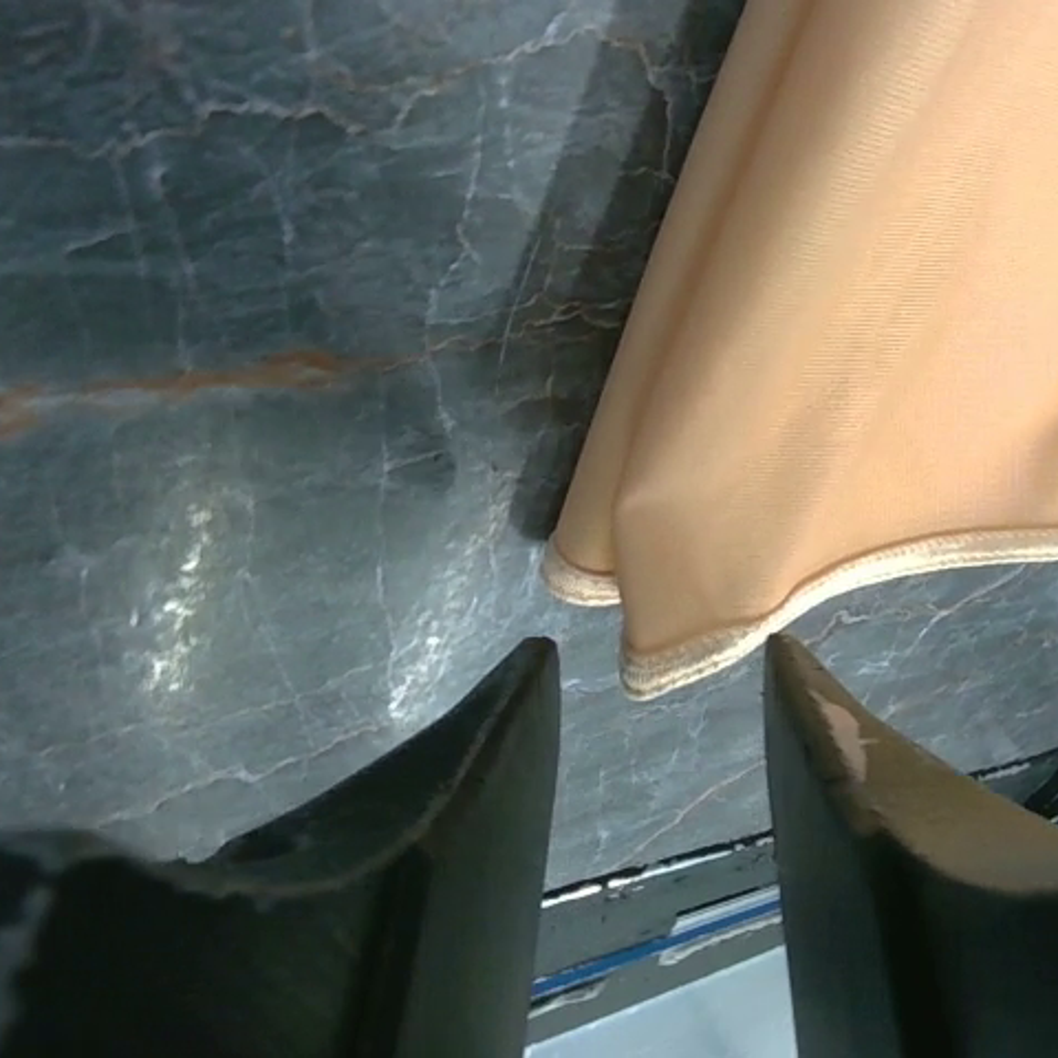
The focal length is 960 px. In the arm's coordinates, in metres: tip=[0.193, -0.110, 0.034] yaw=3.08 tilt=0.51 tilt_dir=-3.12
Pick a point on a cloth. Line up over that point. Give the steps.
Cloth: pixel (1054, 225)
Spot straight below the gripper: (657, 651)
Gap right in the image ~ 0.091 m
Gap up in the image ~ 0.036 m
Image right, in the arm's axes = (cos(yaw), sin(yaw)) = (cos(3.08), sin(3.08)) = (-0.998, 0.062)
Image up, in the arm's axes = (-sin(yaw), cos(yaw)) = (-0.062, -0.998)
Move = gap right * image right + gap up * image up = 0.091 * (-0.998, 0.062) + 0.036 * (-0.062, -0.998) = (-0.093, -0.030) m
Target = tip + move = (0.193, -0.110) + (-0.093, -0.030) = (0.100, -0.140) m
Length of the move = sqrt((-0.093)**2 + (-0.030)**2) = 0.098 m
Lined up before moving (within 0.02 m)? 0.098 >= 0.02, so no
